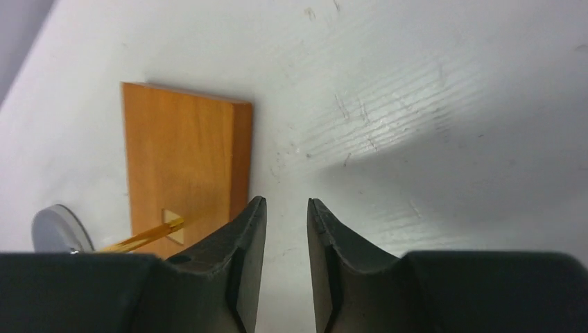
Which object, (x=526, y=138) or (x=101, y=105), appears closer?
(x=526, y=138)

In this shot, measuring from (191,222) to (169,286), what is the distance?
0.197m

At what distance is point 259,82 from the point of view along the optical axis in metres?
0.191

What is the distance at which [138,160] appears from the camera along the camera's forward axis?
24.5 cm

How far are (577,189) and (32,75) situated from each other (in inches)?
20.31

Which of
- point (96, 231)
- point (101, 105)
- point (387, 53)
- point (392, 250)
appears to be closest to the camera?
point (387, 53)

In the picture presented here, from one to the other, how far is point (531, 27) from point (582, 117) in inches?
1.57

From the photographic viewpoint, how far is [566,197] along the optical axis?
122 millimetres

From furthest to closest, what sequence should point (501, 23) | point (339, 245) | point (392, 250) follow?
point (392, 250), point (501, 23), point (339, 245)

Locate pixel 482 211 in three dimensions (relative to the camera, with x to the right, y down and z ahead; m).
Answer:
(0.089, 0.021, 0.139)

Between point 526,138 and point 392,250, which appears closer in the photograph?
point 526,138

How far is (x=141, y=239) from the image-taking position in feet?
0.720

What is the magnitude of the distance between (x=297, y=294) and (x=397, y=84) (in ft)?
0.499

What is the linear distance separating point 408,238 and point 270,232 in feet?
0.307

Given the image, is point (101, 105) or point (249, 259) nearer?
point (249, 259)

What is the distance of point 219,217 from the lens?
0.208m

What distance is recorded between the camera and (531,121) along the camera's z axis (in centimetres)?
12.3

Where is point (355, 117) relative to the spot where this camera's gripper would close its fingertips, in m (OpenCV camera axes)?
(0.037, -0.044, 0.013)

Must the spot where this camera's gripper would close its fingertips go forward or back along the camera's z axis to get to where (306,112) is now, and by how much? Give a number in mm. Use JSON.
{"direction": "forward", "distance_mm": 28}

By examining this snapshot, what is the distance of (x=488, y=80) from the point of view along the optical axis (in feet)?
0.418

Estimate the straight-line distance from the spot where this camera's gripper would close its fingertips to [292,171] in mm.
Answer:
45

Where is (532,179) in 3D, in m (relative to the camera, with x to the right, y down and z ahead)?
(0.103, 0.006, 0.126)

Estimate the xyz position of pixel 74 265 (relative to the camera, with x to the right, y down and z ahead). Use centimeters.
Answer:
(-2.4, 1.1, 3.2)

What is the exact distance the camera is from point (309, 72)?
0.171 m

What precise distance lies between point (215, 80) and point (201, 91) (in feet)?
0.057

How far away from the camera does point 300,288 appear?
20.8 cm

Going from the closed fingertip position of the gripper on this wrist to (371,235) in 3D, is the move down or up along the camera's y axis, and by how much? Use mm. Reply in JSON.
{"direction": "down", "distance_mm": 21}
